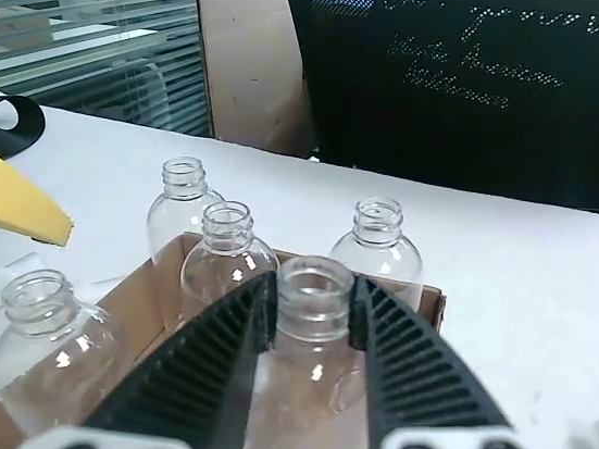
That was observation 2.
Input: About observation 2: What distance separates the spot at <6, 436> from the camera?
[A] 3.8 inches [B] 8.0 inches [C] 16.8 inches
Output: B
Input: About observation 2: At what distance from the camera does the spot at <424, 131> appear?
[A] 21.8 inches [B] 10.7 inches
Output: A
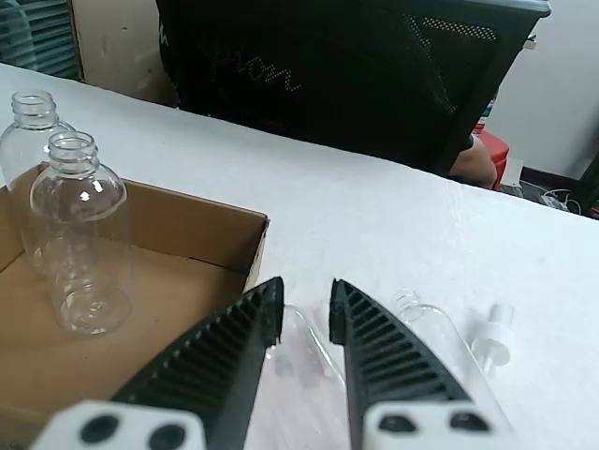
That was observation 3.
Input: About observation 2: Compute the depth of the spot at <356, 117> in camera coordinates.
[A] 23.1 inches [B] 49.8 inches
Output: A
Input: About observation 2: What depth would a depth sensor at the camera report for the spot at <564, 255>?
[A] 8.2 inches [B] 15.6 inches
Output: B
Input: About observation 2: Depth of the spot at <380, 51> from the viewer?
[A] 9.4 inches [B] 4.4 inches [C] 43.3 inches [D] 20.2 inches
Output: D
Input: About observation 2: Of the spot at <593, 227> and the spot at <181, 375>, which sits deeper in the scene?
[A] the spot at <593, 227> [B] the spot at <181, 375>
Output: A
